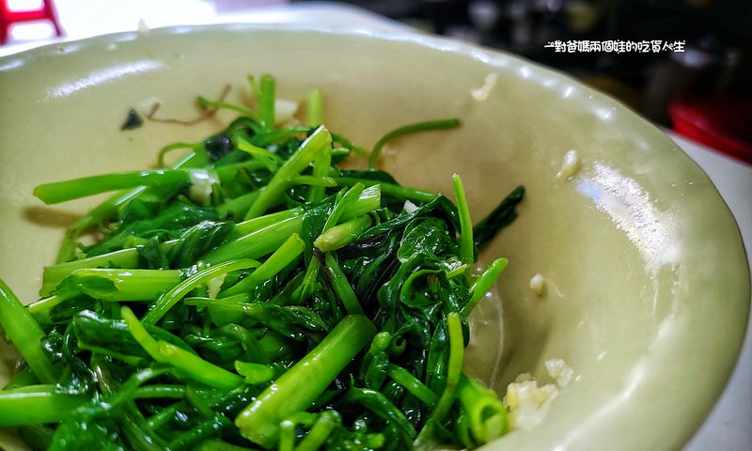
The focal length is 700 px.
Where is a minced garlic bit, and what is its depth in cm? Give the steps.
Position in the image: (535, 395)
Edge pixels: (509, 420), (566, 364)
Size in pixels = sqrt((566 - 509)**2 + (420 - 364)**2) = 80 px
True size ~ 1.7 cm
Depth = focal length * true size / size in pixels = 700 * 1.7 / 80 = 14.9 cm
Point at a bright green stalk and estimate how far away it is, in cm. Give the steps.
Position in the image: (280, 230)
Edge pixels: (201, 258), (380, 194)
Size in pixels = sqrt((380 - 201)**2 + (258 - 194)**2) = 190 px
True size ~ 5.1 cm
Depth = focal length * true size / size in pixels = 700 * 5.1 / 190 = 18.8 cm
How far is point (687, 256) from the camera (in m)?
0.154
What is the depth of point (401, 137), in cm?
24.2
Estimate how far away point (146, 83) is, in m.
0.238
